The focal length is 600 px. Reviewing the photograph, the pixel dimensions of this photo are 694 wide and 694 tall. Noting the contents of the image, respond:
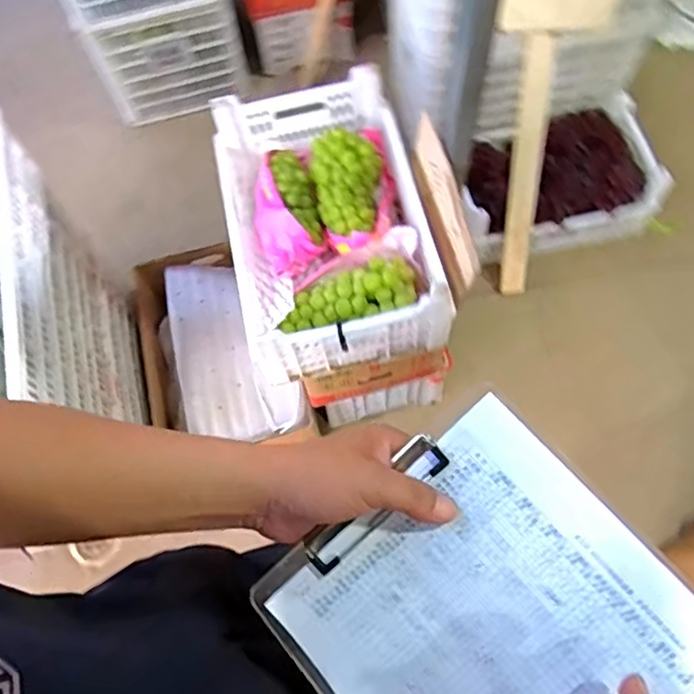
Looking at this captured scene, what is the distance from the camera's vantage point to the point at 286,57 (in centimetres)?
176.0

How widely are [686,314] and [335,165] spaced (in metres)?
0.993

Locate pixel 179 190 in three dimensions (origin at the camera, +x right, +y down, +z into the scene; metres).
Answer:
(-0.489, -0.454, 1.755)

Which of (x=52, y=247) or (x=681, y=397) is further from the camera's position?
(x=681, y=397)

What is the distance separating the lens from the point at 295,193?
106.0cm

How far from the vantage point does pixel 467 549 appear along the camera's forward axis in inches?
15.14

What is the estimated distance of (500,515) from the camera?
0.382 meters

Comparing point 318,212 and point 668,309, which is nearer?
point 318,212

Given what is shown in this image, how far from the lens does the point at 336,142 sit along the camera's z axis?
1.063 meters

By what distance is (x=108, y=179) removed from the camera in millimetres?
1754

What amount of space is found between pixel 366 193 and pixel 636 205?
756 millimetres

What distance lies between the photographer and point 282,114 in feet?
3.599

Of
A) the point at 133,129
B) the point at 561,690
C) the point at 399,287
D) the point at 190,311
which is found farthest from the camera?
the point at 133,129

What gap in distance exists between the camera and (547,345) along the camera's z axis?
1.474 m

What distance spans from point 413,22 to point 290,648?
57.56 inches

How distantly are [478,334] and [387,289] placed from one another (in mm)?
558

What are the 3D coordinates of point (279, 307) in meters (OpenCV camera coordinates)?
(-0.114, -0.066, 1.019)

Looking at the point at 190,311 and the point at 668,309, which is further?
the point at 668,309

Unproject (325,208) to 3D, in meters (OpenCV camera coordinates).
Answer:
(-0.038, -0.241, 1.051)

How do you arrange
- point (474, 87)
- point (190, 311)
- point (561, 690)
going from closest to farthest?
point (561, 690) → point (474, 87) → point (190, 311)

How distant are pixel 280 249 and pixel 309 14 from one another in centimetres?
96.7

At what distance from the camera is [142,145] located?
69.06 inches

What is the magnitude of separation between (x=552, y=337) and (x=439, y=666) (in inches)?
47.65
